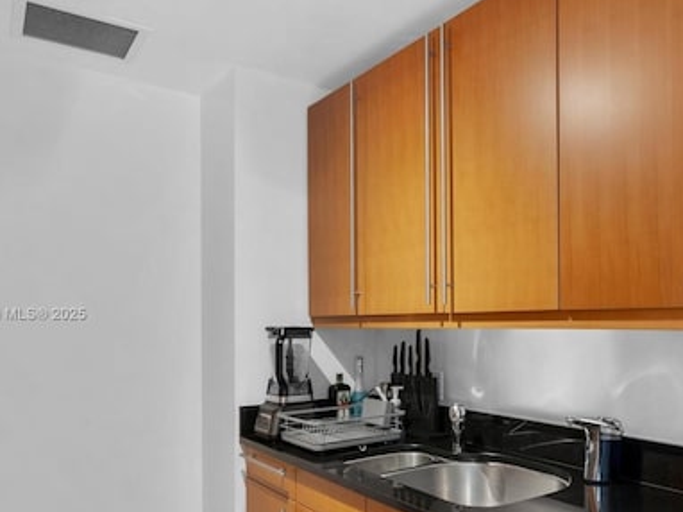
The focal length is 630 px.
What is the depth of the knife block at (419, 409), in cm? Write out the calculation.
Edges: (418, 374), (418, 437)
Real size: about 25.5 cm
Size in the image = 437 - 374 = 63 px
Distance from the camera = focal length * real size / size in the image = 630 * 25.5 / 63 = 255.0 cm
